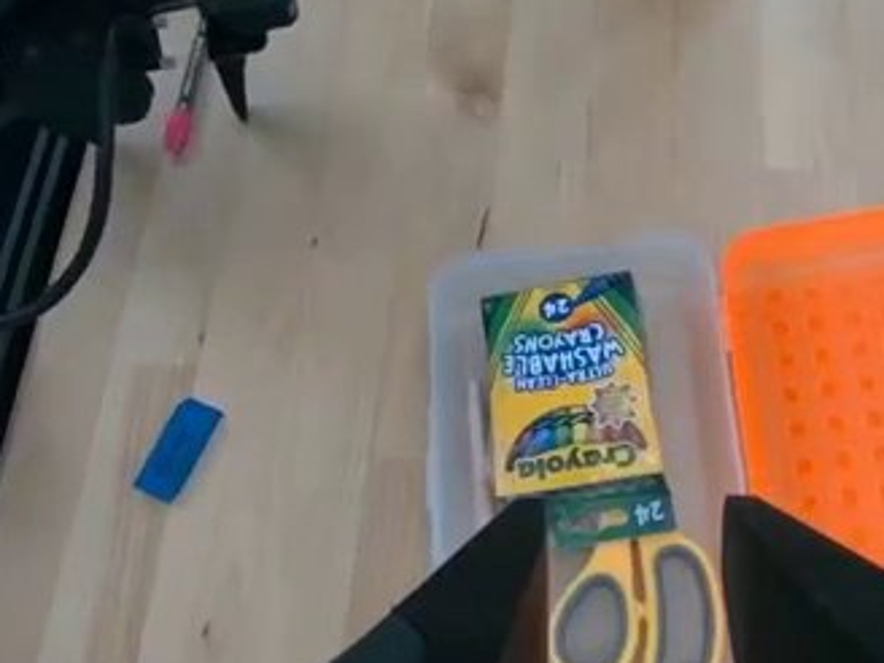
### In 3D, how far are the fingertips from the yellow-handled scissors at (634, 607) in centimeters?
Approx. 27.5 cm

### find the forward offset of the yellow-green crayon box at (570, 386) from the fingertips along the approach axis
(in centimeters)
Approx. 25.7 cm

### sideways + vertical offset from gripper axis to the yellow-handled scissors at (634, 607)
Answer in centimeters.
Right 2.4 cm, then down 16.4 cm

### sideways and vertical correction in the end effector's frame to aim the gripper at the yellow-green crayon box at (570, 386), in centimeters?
Left 0.3 cm, then down 7.8 cm

